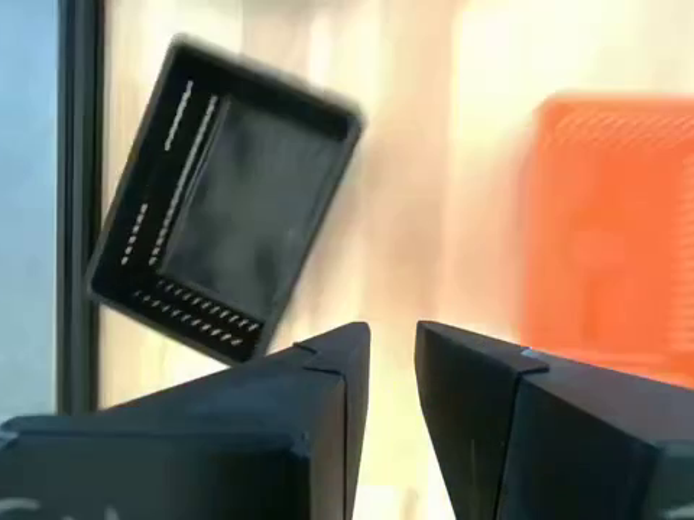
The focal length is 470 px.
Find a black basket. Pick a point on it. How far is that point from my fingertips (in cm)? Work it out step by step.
Where the fingertips would meet: pixel (394, 346), depth: about 11.0 cm
Black basket: pixel (246, 143), depth: about 29.3 cm
Forward = object depth - fingertip depth = 29.3 - 11.0 = 18.3 cm
Right of the fingertips: about -7.5 cm
Down from the fingertips: about -9.5 cm
Total distance = sqrt(forward^2 + right^2 + down^2) = sqrt(18.3^2 + (-7.5)^2 + (-9.5)^2) = 21.9 cm
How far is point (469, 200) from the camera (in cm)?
29.4
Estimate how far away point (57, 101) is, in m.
0.315
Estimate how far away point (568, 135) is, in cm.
28.3
